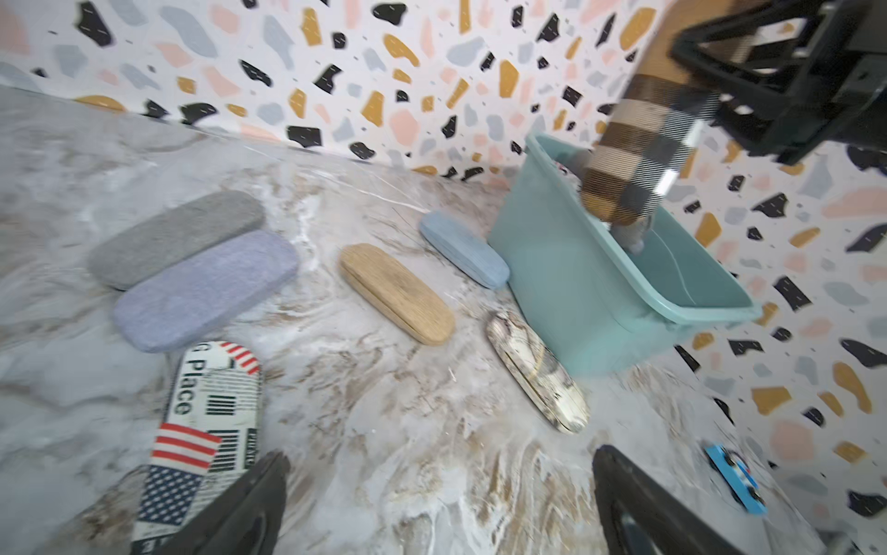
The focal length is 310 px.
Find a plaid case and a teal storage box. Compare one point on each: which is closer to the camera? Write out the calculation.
Plaid case: at (663, 110), depth ≈ 21.4 cm
Teal storage box: at (611, 305), depth ≈ 33.4 cm
Depths: 21.4 < 33.4
Closer to the camera: plaid case
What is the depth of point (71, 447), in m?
0.213
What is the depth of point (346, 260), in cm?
37.4
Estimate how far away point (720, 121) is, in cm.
22.8
